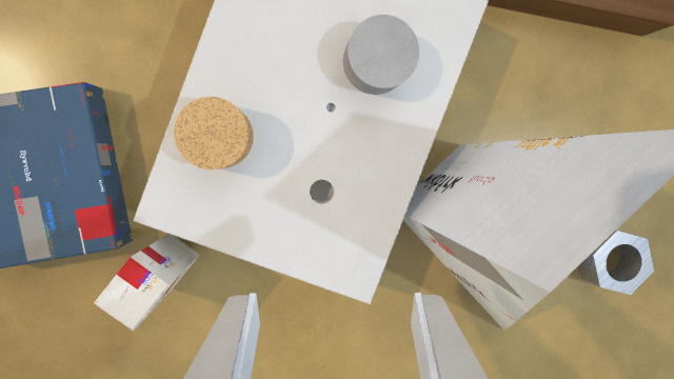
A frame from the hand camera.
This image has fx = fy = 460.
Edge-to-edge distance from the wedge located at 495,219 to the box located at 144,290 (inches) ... 4.2
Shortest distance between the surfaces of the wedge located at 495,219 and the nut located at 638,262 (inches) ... 0.2
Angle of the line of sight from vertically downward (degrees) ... 7
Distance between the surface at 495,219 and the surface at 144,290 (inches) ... 5.4
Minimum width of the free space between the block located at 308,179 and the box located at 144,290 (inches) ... 0.4
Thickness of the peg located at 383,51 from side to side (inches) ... 1.1
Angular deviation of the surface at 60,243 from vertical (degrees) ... 90
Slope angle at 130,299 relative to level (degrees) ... 0
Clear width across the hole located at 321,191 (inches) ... 0.4
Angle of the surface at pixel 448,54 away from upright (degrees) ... 90
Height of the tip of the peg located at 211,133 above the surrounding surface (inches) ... 0.9
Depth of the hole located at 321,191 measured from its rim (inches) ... 0.5
